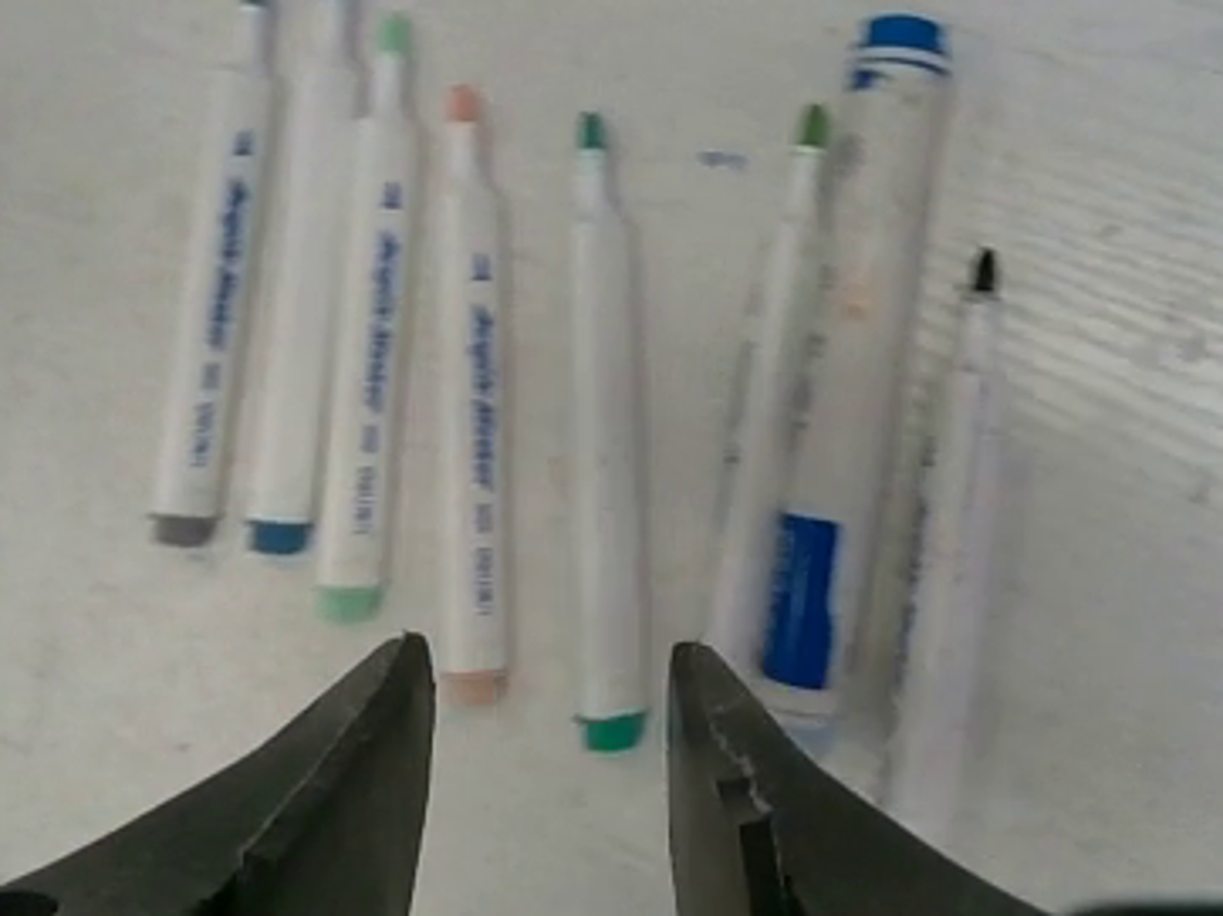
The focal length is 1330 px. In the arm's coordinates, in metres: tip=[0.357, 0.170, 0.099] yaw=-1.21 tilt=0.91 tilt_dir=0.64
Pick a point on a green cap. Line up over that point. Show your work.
Green cap: pixel (613, 735)
Spot straight below the gripper: (726, 611)
Error right in the image ≈ -0.020 m
Error up in the image ≈ -0.021 m
Image right, in the arm's axes = (cos(yaw), sin(yaw)) = (cos(-1.21), sin(-1.21)) = (0.353, -0.936)
Image up, in the arm's axes = (-sin(yaw), cos(yaw)) = (0.936, 0.353)
Move = error right × image right + error up × image up = -0.020 × (0.353, -0.936) + (-0.021) × (0.936, 0.353) = (-0.027, 0.011) m
Goal = tip + move = (0.357, 0.170) + (-0.027, 0.011) = (0.330, 0.181) m
Length of the move = √((-0.027)² + 0.011²) = 0.029 m
Lined up before moving (within 0.02 m)? 0.029 ≥ 0.02, so no
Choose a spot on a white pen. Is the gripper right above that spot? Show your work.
White pen: pixel (238, 119)
Spot straight below the gripper: (726, 611)
Error right in the image ≈ -0.094 m
Error up in the image ≈ 0.091 m
Image right, in the arm's axes = (cos(yaw), sin(yaw)) = (cos(-1.21), sin(-1.21)) = (0.353, -0.936)
Image up, in the arm's axes = (-sin(yaw), cos(yaw)) = (0.936, 0.353)
Move = error right × image right + error up × image up = -0.094 × (0.353, -0.936) + 0.091 × (0.936, 0.353) = (0.052, 0.120) m
Goal = tip + move = (0.357, 0.170) + (0.052, 0.120) = (0.409, 0.290) m
Length of the move = √(0.052² + 0.120²) = 0.131 m
Lined up (within 0.02 m)? 0.131 ≥ 0.02, so no
